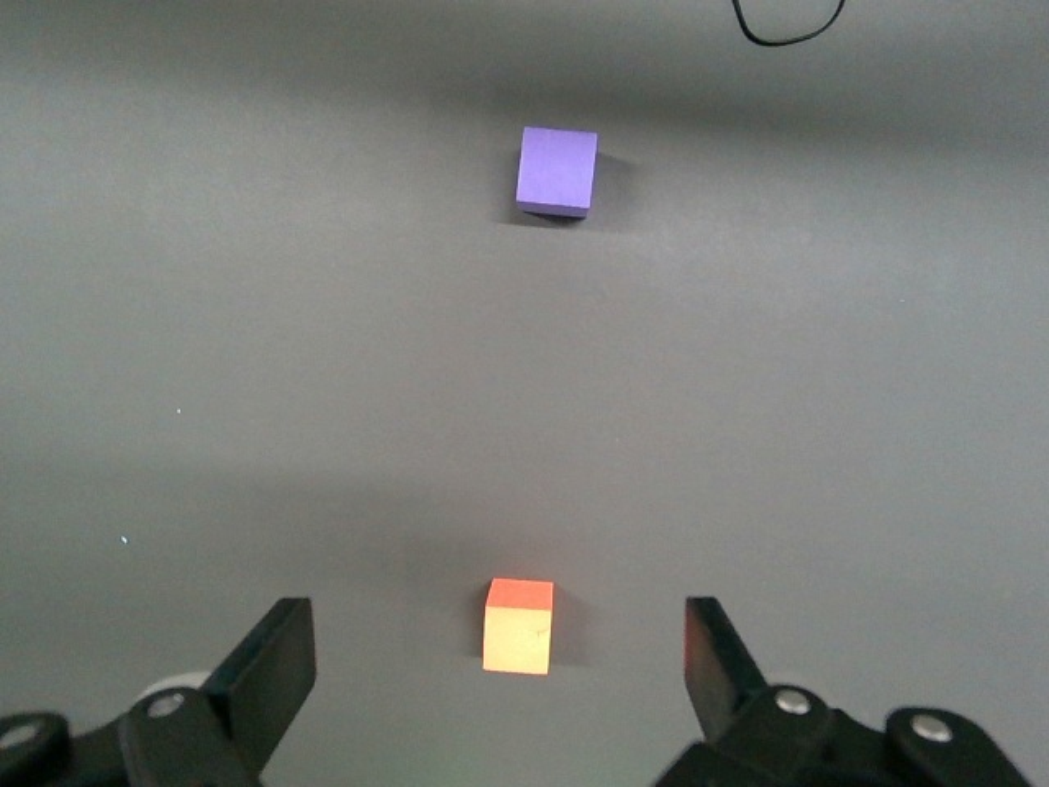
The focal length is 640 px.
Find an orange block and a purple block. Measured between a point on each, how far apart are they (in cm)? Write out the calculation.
Orange block: pixel (518, 607), depth ≈ 57.8 cm
Purple block: pixel (554, 176), depth ≈ 52.0 cm
Gap in the image plane ≈ 37.4 cm
Depth gap = 57.8 − 52.0 = 5.8 cm
Straight-line distance = √(gap in the image plane² + depth gap²) = √(37.4² + 5.8²) = 37.8 cm
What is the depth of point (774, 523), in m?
0.609
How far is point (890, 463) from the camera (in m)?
0.595
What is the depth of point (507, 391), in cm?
60.5
